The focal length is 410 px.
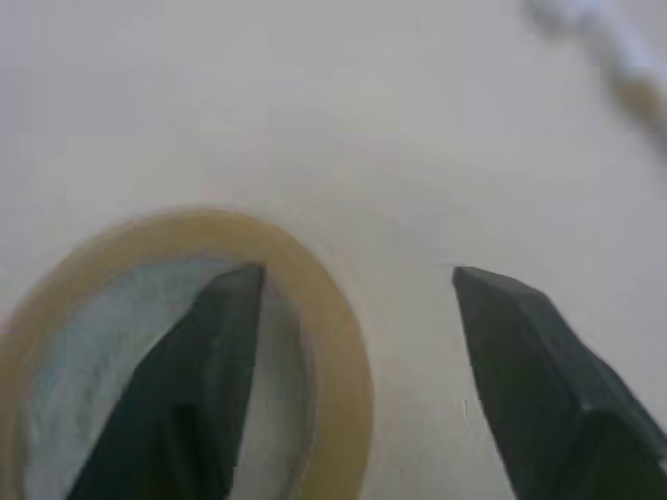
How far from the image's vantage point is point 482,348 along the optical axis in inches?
3.34

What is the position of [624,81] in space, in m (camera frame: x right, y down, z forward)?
(0.120, -0.070, 0.166)

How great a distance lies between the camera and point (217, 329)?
0.220 ft

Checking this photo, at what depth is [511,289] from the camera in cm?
7.7

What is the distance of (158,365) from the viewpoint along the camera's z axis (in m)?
0.062

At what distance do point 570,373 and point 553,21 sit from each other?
19.0 cm

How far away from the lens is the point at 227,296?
7.6 centimetres

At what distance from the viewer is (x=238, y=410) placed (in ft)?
0.246

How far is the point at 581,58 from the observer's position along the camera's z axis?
175 mm

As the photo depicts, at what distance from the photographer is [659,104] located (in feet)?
0.522

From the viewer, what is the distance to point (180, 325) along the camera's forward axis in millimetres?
69

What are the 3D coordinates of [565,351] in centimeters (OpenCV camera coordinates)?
(3.6, 1.6, 6.3)

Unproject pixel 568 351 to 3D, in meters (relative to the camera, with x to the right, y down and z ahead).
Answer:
(0.037, 0.016, 0.063)
